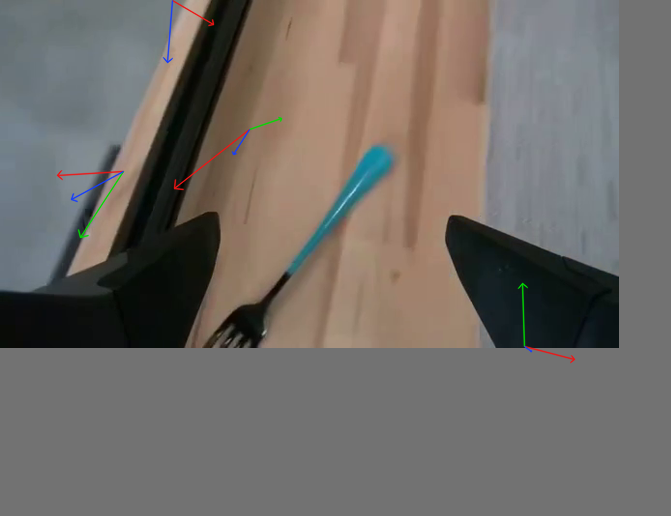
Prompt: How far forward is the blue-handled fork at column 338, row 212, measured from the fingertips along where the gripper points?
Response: Still 8.4 cm.

